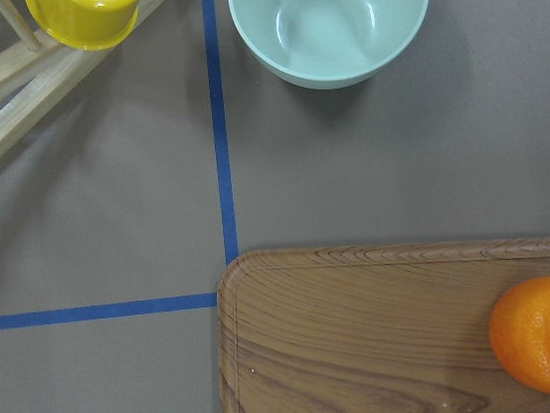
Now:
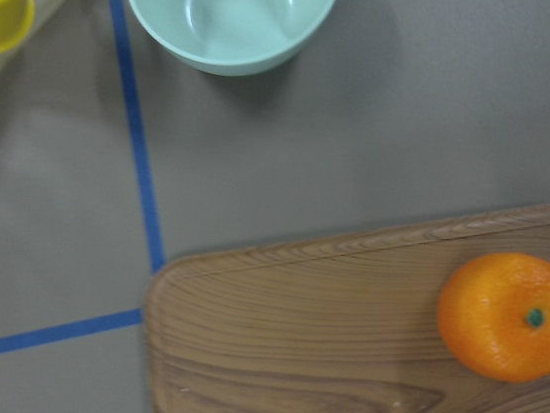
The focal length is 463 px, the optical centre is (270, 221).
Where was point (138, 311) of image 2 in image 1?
[213, 296]
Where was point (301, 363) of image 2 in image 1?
[359, 359]
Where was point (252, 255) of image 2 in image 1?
[319, 255]
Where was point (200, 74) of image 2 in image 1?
[282, 83]
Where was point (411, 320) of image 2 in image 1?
[463, 330]
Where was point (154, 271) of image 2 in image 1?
[228, 260]
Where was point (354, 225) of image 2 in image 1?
[415, 236]
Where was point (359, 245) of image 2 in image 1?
[420, 255]
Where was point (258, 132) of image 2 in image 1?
[332, 142]
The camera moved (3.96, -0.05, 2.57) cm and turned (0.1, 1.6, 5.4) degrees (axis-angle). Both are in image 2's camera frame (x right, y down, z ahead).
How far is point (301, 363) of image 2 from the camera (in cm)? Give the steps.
Match in image 1: (359, 359)
Lens distortion: small
With the camera's turn undone = (359, 359) rotated by (-0.1, -1.6, -5.4) degrees = (358, 351)
Disparity in x = 358 - 301 = 57 px
Pixels from centre = 358 - 270 = 88 px
Depth = (focal length × move right - pixels from centre × move ahead) / disparity = (463 × 3.96 - 88 × 2.57) / 57 = (1833.48 - 226.16) / 57 = 1607.32 / 57 = 28.2 cm
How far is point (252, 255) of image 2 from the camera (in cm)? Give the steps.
Match in image 1: (319, 255)
Lens distortion: small
With the camera's turn undone = (319, 255) rotated by (-0.1, -1.6, -5.4) degrees = (309, 252)
Disparity in x = 309 - 252 = 57 px
Pixels from centre = 309 - 270 = 39 px
Depth = (focal length × move right - pixels from centre × move ahead) / disparity = (463 × 3.96 - 39 × 2.57) / 57 = (1833.48 - 100.23) / 57 = 1733.25 / 57 = 30.4 cm
